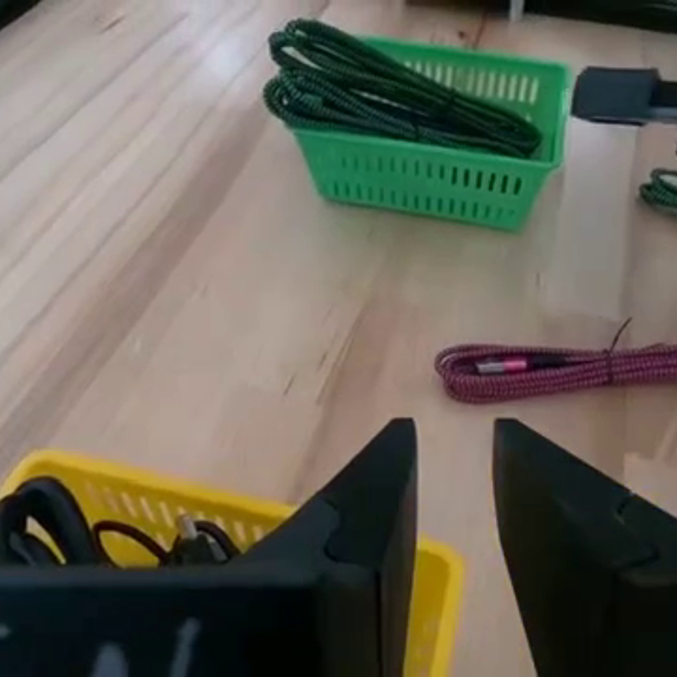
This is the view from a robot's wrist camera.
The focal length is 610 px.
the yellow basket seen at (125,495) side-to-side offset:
Left: 105mm
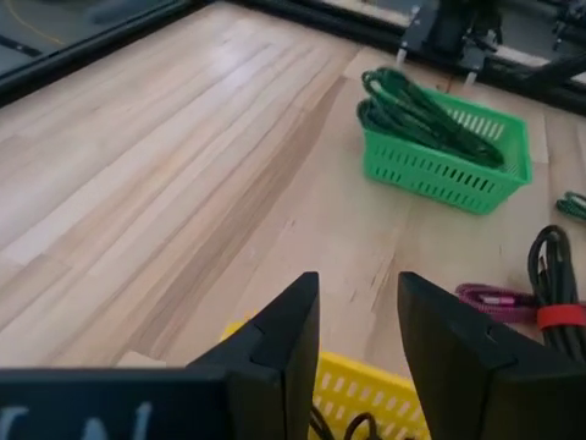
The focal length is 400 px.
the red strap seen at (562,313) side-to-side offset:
Right: 151mm
